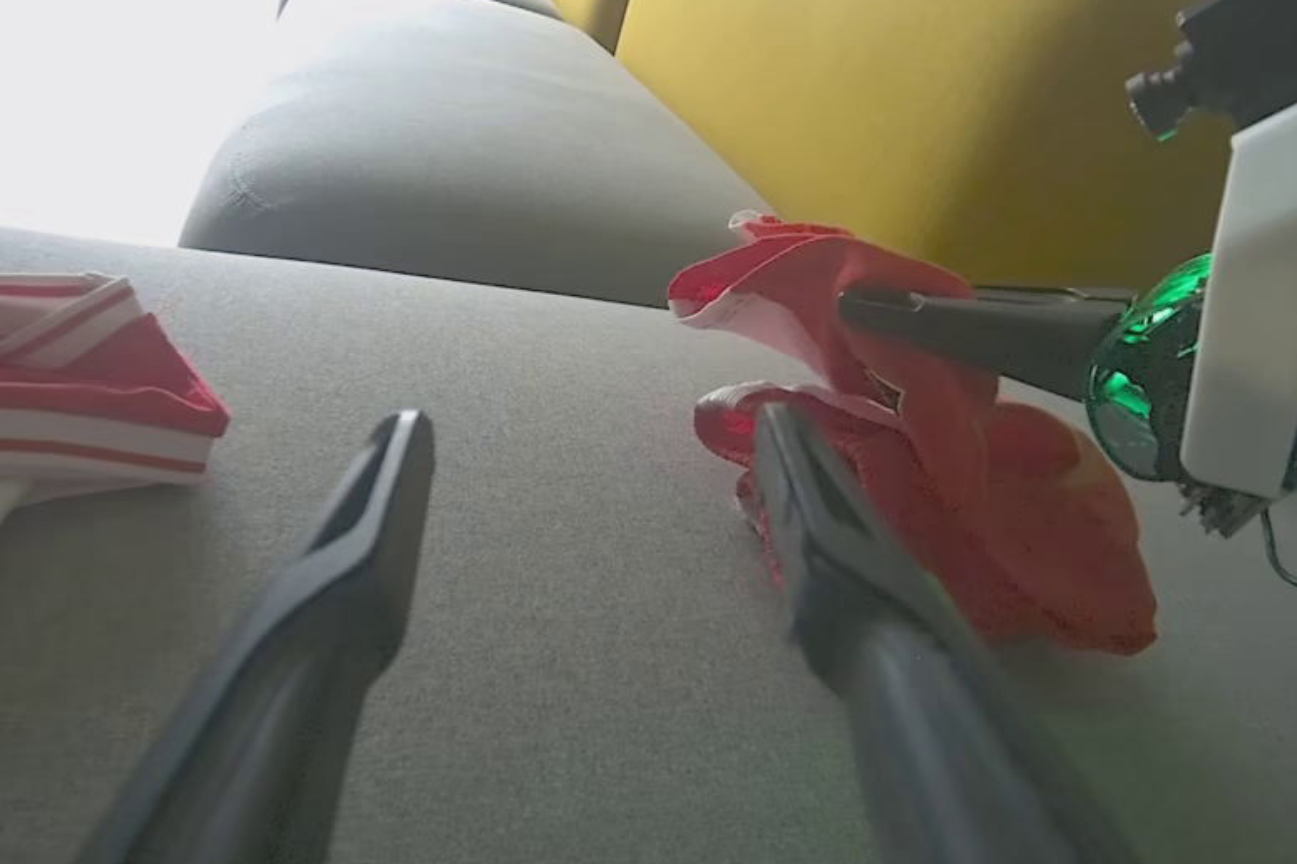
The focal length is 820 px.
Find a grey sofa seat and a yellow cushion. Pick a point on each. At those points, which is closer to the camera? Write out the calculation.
Grey sofa seat: pixel (451, 148), depth ≈ 69.8 cm
Yellow cushion: pixel (891, 44), depth ≈ 80.2 cm
Comparison: 69.8 < 80.2
Closer to the camera: grey sofa seat
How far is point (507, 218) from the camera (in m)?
0.647
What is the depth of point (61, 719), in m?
0.197
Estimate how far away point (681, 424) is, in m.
0.379
